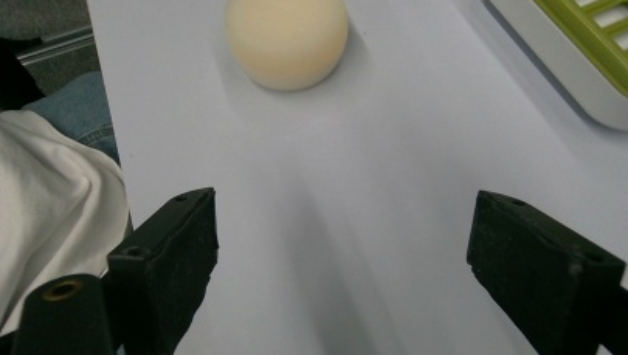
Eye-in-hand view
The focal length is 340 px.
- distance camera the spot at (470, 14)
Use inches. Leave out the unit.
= 8.1
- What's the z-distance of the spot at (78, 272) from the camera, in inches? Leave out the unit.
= 9.5
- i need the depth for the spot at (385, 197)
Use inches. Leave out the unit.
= 6.6
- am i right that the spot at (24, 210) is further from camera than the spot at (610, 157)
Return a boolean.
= True
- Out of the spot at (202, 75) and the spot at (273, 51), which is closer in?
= spot at (273, 51)
